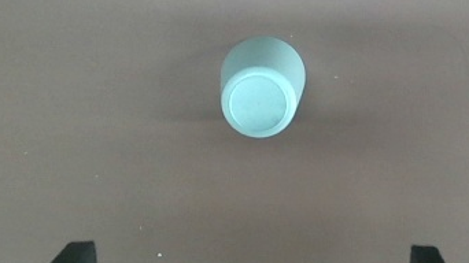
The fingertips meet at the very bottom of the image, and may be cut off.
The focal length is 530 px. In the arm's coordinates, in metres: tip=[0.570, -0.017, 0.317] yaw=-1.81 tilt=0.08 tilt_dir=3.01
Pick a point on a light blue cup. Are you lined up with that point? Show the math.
Light blue cup: pixel (261, 70)
Spot straight below the gripper: (273, 84)
Gap right in the picture ≈ -0.009 m
Gap up in the picture ≈ 0.010 m
Picture right, in the arm's axes = (cos(yaw), sin(yaw)) = (cos(-1.81), sin(-1.81)) = (-0.237, -0.972)
Picture up, in the arm's axes = (-sin(yaw), cos(yaw)) = (0.972, -0.237)
Move = gap right · picture right + gap up · picture up = -0.009 · (-0.237, -0.972) + 0.010 · (0.972, -0.237) = (0.012, 0.006) m
Target = tip + move = (0.570, -0.017) + (0.012, 0.006) = (0.582, -0.011) m
Length of the move = √(0.012² + 0.006²) = 0.013 m
Lined up (within 0.02 m)? 0.013 < 0.02, so yes
